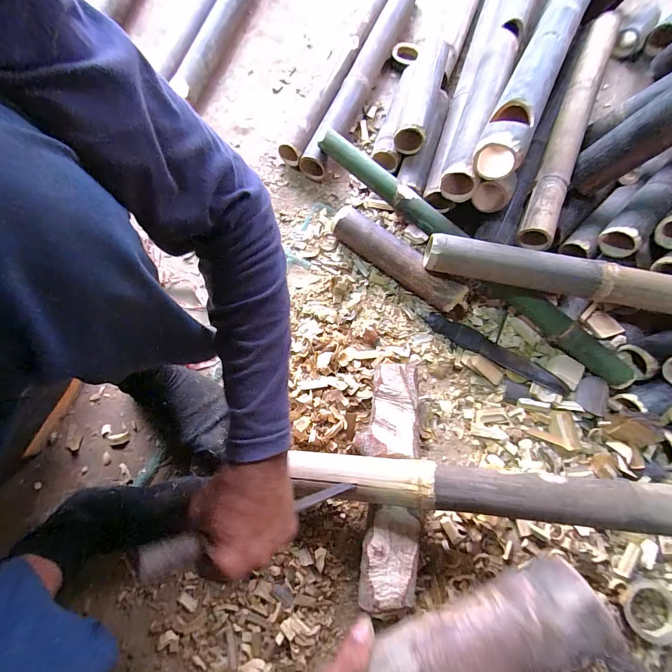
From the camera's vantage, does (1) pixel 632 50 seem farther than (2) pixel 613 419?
Yes

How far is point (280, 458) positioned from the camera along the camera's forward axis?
0.310 m

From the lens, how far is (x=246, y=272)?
0.281 m

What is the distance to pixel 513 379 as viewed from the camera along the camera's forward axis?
0.553 m

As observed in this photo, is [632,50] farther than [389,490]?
Yes

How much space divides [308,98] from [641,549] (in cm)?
100.0

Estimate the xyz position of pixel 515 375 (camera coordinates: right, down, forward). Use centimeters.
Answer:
(30.5, 6.8, 55.1)

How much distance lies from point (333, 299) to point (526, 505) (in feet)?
1.333

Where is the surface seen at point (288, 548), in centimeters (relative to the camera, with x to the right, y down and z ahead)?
(-6.9, 30.6, 46.9)

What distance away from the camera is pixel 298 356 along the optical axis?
0.551 meters

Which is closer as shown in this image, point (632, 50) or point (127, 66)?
point (127, 66)

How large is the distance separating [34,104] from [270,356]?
0.211 m

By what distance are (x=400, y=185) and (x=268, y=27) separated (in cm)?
60.9

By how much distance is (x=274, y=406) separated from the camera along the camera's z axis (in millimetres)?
306

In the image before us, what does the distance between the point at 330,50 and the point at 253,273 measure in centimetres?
76.1

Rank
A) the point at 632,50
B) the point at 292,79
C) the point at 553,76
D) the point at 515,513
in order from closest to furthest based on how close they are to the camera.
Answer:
the point at 515,513, the point at 553,76, the point at 292,79, the point at 632,50

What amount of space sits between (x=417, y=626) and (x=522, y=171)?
72.0 centimetres

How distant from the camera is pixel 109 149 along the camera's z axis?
0.167 meters

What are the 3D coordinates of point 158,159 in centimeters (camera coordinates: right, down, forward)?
(-10.5, -10.4, 19.2)

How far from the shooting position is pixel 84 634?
272 millimetres

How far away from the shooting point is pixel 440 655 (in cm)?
24.9

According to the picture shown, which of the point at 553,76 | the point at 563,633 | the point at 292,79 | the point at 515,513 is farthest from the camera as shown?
the point at 292,79

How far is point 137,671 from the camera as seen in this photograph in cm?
42.1
